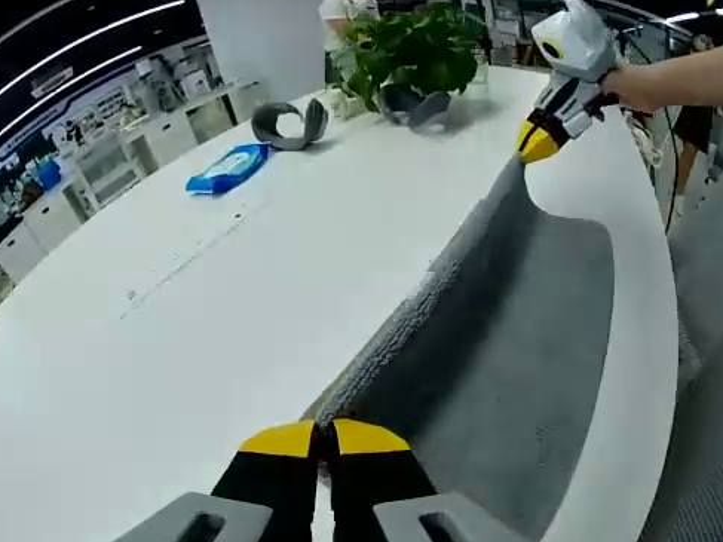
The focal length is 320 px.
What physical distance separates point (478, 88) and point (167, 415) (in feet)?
3.055

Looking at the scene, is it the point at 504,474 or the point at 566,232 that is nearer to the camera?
the point at 504,474

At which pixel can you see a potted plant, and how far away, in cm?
[417,52], 55.2 cm

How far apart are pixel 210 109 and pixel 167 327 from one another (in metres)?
4.139

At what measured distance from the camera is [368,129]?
2.143 ft

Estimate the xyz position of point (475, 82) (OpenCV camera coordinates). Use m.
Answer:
(0.310, -0.493, 0.680)

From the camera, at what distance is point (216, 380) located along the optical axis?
24.2cm

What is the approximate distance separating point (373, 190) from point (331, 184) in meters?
0.073

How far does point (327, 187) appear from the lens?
469 millimetres

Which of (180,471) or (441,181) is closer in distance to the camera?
(180,471)

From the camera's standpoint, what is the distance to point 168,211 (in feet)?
1.722

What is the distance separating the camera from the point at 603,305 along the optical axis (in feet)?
0.733

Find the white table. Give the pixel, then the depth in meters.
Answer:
(214, 331), 0.286 meters

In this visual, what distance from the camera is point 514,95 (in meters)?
0.806

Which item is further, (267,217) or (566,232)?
(267,217)

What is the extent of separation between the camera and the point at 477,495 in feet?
0.470

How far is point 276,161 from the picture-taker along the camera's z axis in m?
0.596

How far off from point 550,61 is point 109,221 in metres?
0.908

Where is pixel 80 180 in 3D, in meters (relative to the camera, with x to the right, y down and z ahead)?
(-2.138, -0.725, 1.618)
